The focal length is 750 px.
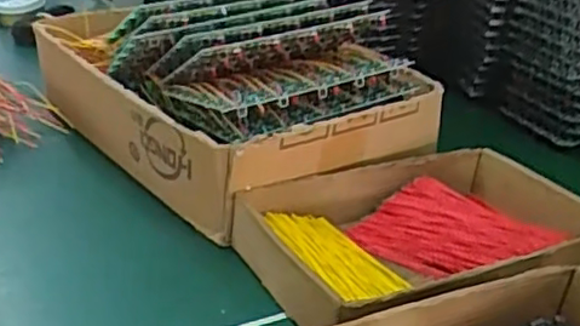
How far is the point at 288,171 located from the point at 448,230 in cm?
12.1

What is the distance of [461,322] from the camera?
425mm

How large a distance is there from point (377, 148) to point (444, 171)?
0.066 metres

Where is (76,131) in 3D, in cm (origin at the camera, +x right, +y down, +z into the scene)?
(-20.8, -3.1, 72.2)

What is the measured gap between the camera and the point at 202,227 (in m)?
0.551

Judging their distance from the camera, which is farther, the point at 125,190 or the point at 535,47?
the point at 535,47

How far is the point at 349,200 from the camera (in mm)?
572

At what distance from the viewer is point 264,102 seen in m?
0.545

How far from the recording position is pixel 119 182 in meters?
0.643

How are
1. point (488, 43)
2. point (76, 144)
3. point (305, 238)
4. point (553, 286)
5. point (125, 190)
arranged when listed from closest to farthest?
point (553, 286), point (305, 238), point (125, 190), point (76, 144), point (488, 43)

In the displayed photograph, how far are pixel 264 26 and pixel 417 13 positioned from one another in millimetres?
431

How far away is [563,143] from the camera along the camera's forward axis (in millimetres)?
743

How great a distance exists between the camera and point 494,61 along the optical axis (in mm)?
851

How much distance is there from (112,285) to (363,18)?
292 millimetres

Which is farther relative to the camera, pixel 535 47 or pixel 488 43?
pixel 488 43

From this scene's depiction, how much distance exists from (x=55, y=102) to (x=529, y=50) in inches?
18.86

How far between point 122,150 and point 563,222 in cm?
35.8

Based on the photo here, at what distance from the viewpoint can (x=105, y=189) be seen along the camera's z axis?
625mm

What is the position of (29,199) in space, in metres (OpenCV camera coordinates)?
(-0.214, 0.030, 0.607)

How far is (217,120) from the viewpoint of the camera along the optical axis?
54.6 centimetres

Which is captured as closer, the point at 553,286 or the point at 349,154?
the point at 553,286

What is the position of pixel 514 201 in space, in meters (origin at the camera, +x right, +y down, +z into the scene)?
(0.173, 0.030, 0.584)

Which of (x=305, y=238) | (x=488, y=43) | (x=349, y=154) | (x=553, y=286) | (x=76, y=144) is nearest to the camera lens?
(x=553, y=286)
